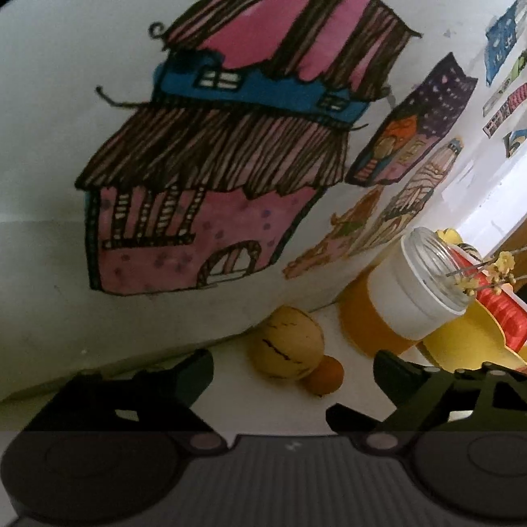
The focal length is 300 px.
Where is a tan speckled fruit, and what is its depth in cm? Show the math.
Pixel: (287, 344)
Edges: (261, 372), (313, 320)
Apparent size = √((313 − 261)² + (372 − 320)²) = 74 px
Actual size ≈ 4.6 cm
Distance = focal length × actual size / apparent size = 300 × 4.6 / 74 = 18.6 cm
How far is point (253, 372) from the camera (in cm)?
19.3
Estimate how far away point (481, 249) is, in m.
0.42
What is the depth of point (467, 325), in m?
0.26
